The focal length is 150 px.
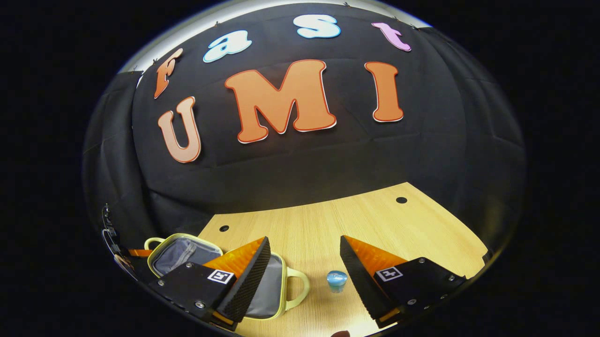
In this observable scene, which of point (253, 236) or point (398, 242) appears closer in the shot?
point (398, 242)

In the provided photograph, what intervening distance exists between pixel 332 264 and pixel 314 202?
379 mm

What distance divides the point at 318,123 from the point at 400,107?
381 mm

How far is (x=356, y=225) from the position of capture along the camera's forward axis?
0.518 metres

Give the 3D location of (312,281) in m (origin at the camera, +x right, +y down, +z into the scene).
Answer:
(0.033, 0.350, 0.321)

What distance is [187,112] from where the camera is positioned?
16.89 inches

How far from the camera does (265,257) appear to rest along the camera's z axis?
12.1 cm

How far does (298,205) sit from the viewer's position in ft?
2.359

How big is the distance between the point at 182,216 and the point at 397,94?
1304mm

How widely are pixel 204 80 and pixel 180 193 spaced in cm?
65.6

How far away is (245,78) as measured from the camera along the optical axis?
0.404 meters

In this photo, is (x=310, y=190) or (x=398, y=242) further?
(x=310, y=190)

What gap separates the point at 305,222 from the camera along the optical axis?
1.972 ft

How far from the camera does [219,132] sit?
0.500m

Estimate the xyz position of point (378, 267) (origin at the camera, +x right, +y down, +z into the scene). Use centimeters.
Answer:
(5.5, 7.7, 7.6)

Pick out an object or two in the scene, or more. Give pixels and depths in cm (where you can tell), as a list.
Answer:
- looped yellow handle (300, 288)
- black cloth wall (300, 159): 58.8 cm
- rounded cap (336, 281): 21.4 cm
- light wooden table (328, 224): 55.9 cm

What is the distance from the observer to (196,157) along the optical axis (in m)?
0.535

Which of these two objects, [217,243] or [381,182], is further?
[381,182]
